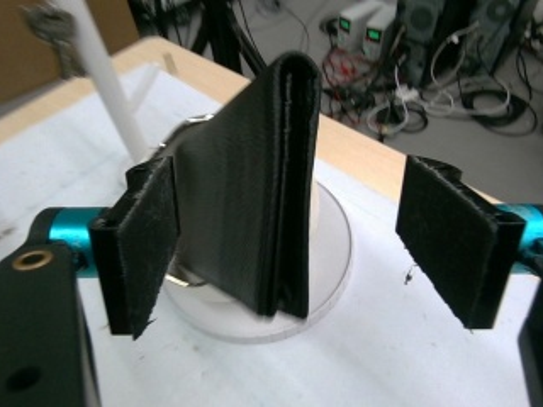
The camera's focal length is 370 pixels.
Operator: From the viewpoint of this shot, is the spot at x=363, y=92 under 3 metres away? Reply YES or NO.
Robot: YES
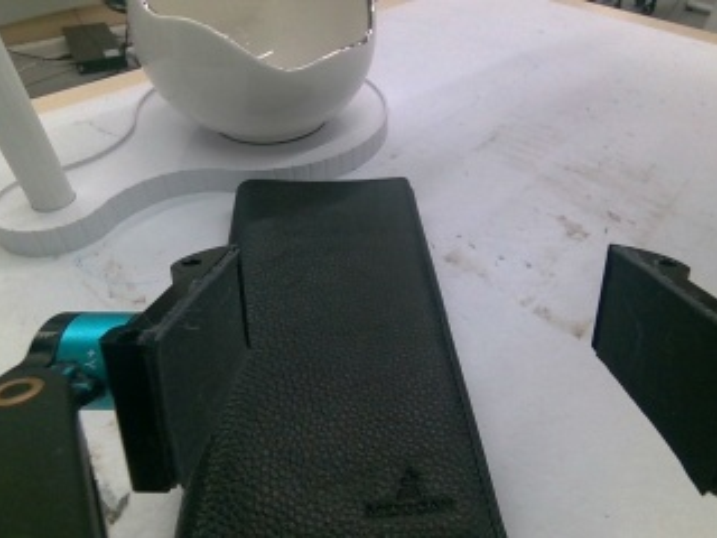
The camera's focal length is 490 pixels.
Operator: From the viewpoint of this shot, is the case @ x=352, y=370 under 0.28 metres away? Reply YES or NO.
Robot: YES
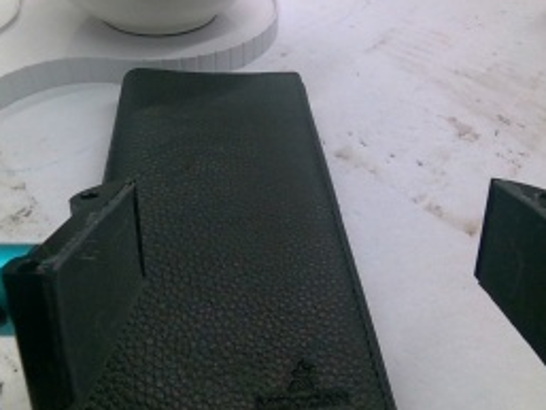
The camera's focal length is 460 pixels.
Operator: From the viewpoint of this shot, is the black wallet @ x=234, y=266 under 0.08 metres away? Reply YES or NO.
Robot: NO
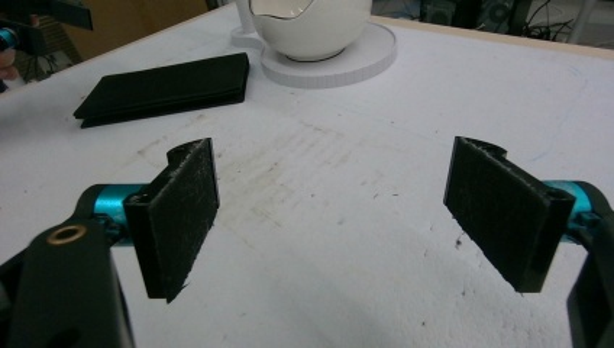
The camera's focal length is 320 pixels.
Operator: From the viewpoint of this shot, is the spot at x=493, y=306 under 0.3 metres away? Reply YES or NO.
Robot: YES
